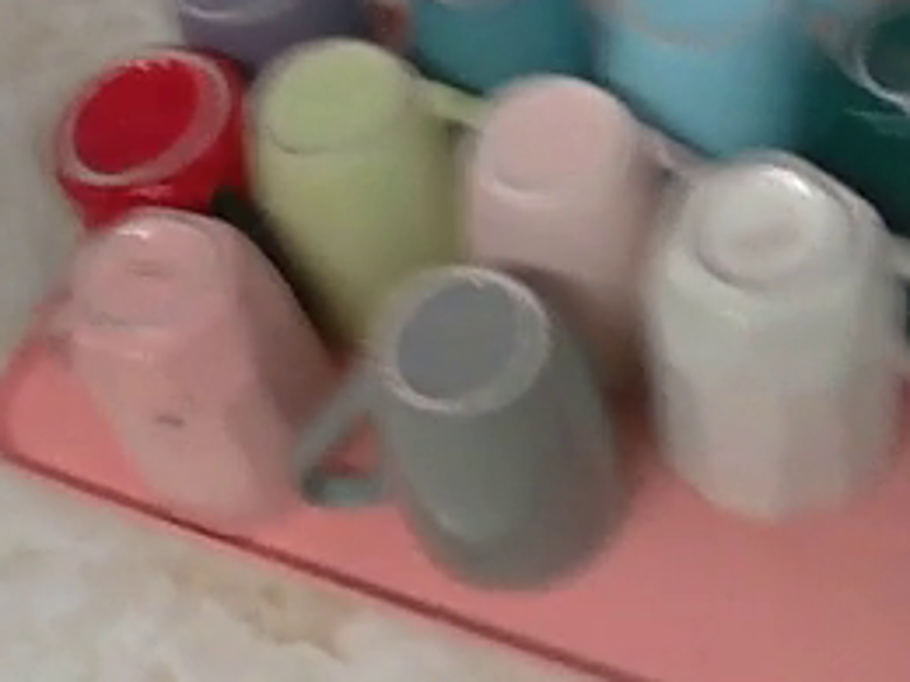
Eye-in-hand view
Which way would you flick the white mug near (x=782, y=351), left or right from the camera's view, to widen its gap to the pink mug near (x=190, y=344)?
Answer: right
Suppose a gust pushed the grey mug near (x=477, y=396) rightward in the camera's view. Would that bring it nearer to the pink mug near (x=190, y=344) side to side?
Answer: no
If I want to set a napkin beside the white mug near (x=782, y=351) on the side away from the grey mug near (x=477, y=396), which side of the white mug near (x=782, y=351) is that in the image, left or right?
Answer: right
